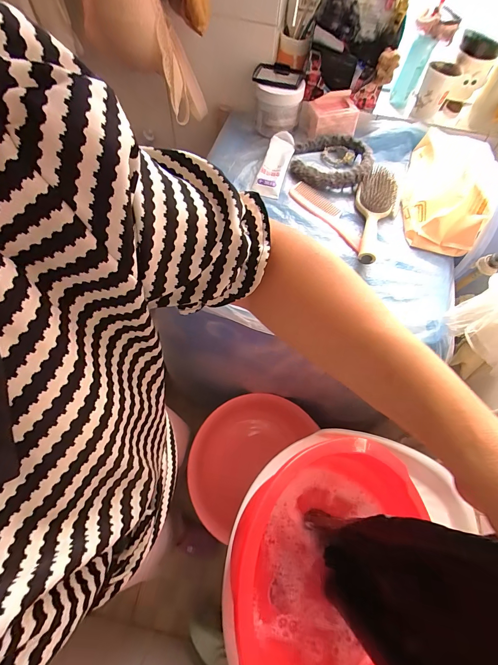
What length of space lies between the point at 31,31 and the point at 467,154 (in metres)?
0.73

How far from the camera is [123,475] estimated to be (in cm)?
21.6

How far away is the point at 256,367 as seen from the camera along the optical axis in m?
0.72

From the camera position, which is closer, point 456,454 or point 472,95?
point 456,454

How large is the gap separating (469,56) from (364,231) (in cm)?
40.9

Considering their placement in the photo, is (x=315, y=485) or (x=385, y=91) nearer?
(x=315, y=485)

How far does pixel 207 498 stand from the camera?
775 mm

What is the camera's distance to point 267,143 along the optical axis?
66.8 centimetres

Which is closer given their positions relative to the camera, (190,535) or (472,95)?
(472,95)

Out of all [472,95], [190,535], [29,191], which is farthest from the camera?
[190,535]

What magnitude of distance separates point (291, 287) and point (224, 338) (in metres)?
0.42

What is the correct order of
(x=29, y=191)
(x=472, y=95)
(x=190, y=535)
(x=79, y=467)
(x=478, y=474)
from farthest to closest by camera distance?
1. (x=190, y=535)
2. (x=472, y=95)
3. (x=79, y=467)
4. (x=478, y=474)
5. (x=29, y=191)

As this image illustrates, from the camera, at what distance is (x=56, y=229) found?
0.15 meters

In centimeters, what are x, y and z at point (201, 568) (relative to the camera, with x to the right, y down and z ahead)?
(-16.9, 84.2, 107.6)

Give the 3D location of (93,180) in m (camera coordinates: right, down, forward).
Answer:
(-0.074, -0.072, 0.143)

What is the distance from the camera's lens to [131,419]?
223mm

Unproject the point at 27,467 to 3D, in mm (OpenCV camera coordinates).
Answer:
(-121, 73, 164)

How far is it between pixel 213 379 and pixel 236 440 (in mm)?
184

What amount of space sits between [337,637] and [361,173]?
0.79 metres

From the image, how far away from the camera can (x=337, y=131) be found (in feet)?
2.12

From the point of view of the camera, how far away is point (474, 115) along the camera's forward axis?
66.3 centimetres

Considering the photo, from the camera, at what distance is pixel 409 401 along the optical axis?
0.603 ft

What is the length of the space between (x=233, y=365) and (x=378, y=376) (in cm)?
57.2
